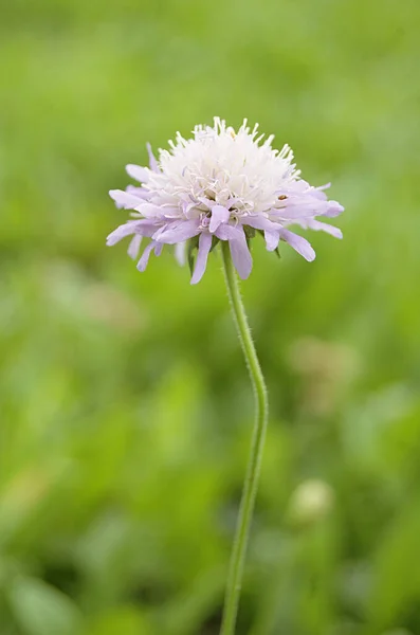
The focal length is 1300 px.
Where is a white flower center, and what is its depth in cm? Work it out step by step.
Pixel: (221, 173)
Opposite edges: (148, 180), (294, 165)
Apparent span = sqrt((294 - 148)^2 + (180 - 165)^2) = 147 px
Actual span ≈ 2.2 cm
Distance = focal length * actual span / apparent span = 1300 * 2.2 / 147 = 19.5 cm
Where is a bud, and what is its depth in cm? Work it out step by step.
Pixel: (311, 502)
Opposite edges: (292, 522), (327, 483)
Apparent span = sqrt((327 - 292)^2 + (522 - 483)^2) = 52 px
Actual span ≈ 1.0 cm
Distance = focal length * actual span / apparent span = 1300 * 1.0 / 52 = 25.0 cm
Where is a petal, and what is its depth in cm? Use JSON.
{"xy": [241, 256], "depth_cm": 18.4}
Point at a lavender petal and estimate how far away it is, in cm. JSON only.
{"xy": [201, 256], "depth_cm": 18.6}
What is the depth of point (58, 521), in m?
0.30
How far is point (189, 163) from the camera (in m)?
0.20
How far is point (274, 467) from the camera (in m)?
0.32
